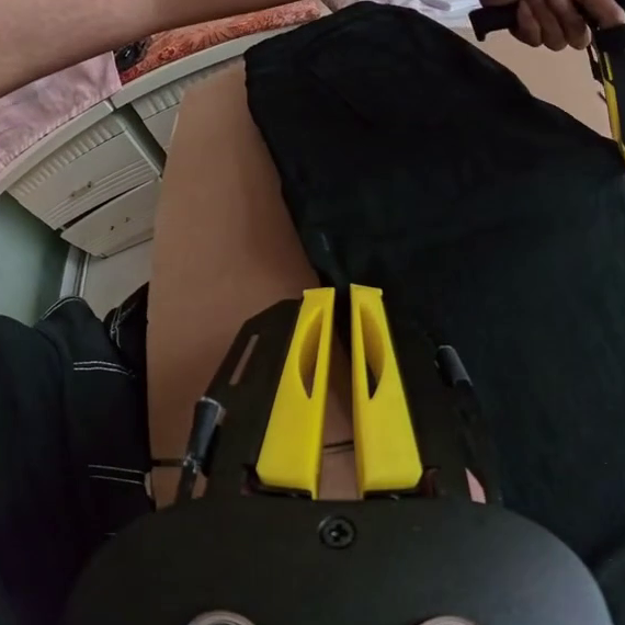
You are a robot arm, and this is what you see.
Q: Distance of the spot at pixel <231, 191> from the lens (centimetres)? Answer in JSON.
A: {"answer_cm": 32.4}
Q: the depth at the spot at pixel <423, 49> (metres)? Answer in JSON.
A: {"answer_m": 0.298}
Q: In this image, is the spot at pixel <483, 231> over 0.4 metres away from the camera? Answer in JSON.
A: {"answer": false}
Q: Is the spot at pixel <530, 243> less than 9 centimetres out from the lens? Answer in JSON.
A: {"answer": false}
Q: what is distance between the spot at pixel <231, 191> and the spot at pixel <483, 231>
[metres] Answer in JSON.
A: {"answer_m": 0.264}
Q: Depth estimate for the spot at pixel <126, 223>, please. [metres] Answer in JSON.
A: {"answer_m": 1.143}
